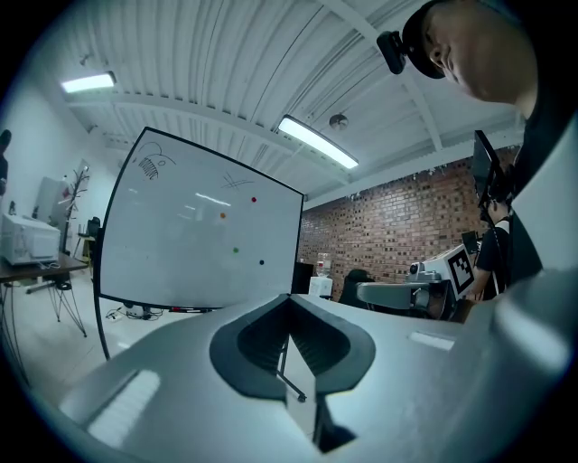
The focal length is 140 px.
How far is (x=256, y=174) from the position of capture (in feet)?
2.87

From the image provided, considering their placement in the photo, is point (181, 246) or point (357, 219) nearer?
point (181, 246)

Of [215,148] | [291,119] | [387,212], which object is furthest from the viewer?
[215,148]

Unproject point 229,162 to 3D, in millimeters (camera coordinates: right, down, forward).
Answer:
(-367, -415, 754)

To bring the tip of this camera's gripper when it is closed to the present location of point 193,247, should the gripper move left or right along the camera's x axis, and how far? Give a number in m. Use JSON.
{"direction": "left", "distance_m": 0.496}

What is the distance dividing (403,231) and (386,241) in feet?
0.95

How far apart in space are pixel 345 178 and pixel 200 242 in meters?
2.79

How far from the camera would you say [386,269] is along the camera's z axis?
1676 millimetres

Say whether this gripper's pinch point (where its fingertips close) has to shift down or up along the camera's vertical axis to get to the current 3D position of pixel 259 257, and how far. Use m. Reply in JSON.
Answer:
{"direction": "down", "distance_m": 0.124}

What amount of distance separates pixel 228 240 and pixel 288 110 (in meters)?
1.75

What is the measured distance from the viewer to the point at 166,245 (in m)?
0.53

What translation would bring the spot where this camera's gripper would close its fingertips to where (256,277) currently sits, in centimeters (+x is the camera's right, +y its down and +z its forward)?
(-21.4, 25.0, 72.0)

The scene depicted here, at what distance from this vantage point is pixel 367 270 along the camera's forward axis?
1.93 meters

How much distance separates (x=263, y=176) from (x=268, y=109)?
1.31 m

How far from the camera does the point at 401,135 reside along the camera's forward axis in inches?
53.18

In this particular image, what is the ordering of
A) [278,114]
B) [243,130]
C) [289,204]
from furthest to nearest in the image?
[243,130] → [278,114] → [289,204]

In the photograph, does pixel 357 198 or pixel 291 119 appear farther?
pixel 357 198

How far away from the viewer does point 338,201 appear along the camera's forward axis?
2.79 m

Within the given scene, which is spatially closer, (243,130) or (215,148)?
(243,130)

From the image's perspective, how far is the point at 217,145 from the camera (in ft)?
6.87

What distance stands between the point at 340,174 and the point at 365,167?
506 millimetres

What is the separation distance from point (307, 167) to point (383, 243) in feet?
6.33

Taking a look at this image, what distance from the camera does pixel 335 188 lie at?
9.566ft

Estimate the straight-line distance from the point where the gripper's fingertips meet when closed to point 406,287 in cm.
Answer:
15.1

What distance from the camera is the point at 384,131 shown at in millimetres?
1407

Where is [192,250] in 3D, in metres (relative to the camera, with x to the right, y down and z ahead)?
(-0.491, 0.104, 0.607)

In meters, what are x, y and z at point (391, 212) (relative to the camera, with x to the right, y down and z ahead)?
(1.535, -0.250, 1.770)
